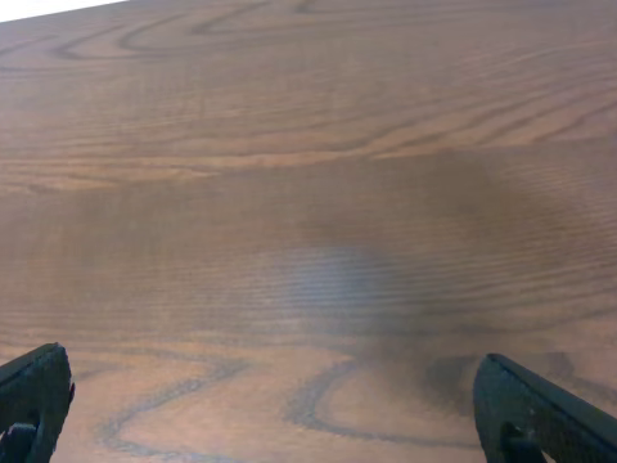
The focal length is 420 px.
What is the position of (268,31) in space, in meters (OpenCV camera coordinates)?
(-0.049, -0.242, 0.499)

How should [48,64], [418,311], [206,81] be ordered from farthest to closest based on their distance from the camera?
[48,64]
[206,81]
[418,311]

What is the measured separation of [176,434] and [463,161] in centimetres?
31.4

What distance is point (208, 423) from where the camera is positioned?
0.28m

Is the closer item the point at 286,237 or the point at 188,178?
the point at 286,237

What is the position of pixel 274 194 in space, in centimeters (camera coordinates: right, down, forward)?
(-3.1, -3.3, 37.3)

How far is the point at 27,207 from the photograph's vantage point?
0.39 meters

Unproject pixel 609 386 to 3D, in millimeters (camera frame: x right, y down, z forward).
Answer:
(186, 96, 275)

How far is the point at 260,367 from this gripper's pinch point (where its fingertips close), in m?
0.21

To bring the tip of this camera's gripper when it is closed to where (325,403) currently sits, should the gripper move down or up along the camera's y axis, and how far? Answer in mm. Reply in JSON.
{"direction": "down", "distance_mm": 80}

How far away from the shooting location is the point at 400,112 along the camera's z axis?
410 millimetres

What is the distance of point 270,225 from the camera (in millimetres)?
356

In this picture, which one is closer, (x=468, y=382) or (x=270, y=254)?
(x=468, y=382)

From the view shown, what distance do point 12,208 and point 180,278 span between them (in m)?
0.21

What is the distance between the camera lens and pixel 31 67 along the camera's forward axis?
51.4cm

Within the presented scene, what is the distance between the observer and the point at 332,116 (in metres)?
0.41

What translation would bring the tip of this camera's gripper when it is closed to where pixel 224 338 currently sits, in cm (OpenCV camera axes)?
(-5.4, 4.6, 21.4)

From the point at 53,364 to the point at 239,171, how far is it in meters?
0.32

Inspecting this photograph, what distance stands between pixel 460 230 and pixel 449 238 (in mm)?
12

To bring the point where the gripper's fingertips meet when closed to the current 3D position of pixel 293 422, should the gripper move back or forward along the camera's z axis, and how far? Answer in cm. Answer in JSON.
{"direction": "forward", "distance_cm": 18.1}

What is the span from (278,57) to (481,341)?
0.36 meters

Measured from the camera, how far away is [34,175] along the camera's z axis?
0.41 meters

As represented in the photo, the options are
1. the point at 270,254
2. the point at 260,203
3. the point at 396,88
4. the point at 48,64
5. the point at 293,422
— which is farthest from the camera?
the point at 48,64

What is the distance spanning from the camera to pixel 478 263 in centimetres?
32.4

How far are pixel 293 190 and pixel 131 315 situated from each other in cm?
17.2

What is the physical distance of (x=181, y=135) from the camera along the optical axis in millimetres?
421
